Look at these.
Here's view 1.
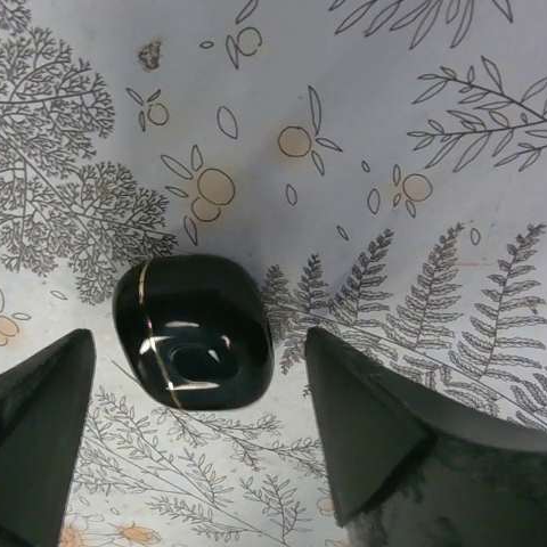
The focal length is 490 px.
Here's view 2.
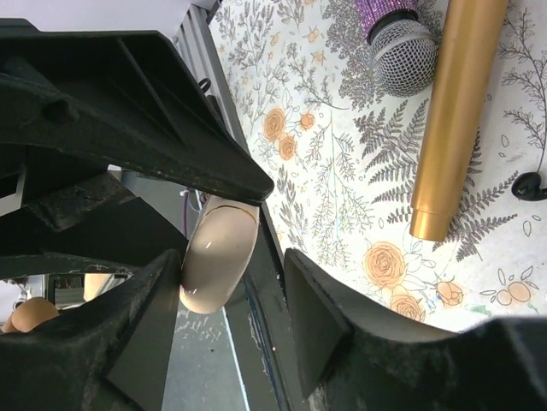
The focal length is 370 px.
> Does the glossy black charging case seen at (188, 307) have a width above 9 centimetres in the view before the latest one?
No
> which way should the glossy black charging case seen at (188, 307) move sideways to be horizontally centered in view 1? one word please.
Right
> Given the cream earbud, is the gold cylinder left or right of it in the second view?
Right
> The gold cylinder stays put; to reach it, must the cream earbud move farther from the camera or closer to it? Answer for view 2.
Farther
